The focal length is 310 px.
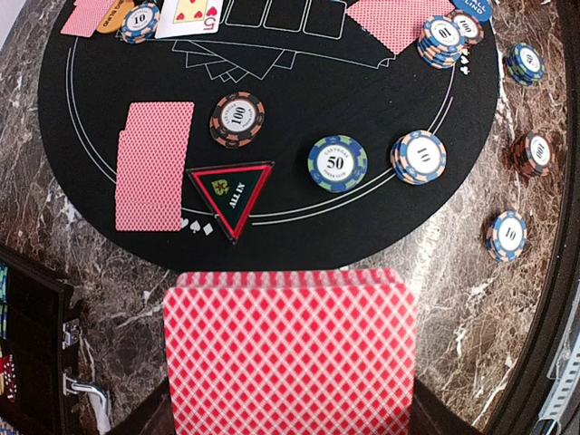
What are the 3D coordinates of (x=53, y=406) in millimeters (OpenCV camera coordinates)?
(-230, 189, 213)

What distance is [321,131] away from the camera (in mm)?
234

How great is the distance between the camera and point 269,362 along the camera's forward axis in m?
0.069

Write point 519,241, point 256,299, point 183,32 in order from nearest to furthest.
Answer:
1. point 256,299
2. point 519,241
3. point 183,32

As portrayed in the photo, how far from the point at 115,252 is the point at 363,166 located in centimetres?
21.7

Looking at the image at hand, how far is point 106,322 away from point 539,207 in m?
0.421

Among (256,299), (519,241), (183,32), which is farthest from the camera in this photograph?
(183,32)

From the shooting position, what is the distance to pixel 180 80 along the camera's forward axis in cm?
24.1

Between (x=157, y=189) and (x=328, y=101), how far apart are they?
155mm

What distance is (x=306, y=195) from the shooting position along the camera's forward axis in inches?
9.23

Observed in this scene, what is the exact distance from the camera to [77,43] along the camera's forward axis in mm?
248

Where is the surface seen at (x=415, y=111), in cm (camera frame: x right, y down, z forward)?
(11.0, -8.8, 23.0)

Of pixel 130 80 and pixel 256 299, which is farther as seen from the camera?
pixel 130 80

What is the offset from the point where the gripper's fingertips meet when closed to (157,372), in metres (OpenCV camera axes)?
(-0.115, 0.085, 0.150)

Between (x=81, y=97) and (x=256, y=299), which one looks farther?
(x=81, y=97)

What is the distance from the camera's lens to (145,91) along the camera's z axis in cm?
24.2

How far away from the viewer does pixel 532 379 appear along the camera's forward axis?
0.221 metres

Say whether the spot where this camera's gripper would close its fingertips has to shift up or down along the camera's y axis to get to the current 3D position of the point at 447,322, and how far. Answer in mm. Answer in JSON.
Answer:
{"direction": "down", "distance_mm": 34}

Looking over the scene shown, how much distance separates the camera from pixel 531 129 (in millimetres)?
225

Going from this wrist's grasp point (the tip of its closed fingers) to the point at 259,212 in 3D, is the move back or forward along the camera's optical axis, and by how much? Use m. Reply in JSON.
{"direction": "forward", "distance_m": 0.144}

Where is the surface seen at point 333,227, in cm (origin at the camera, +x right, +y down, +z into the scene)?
(3.9, 0.6, 23.3)

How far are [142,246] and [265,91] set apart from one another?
16.2cm

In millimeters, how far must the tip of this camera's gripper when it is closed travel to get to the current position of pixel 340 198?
163

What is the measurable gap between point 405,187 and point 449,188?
0.039 meters

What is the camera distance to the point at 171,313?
72 millimetres

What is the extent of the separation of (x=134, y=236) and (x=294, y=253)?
0.439 ft

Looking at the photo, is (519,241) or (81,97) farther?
(81,97)
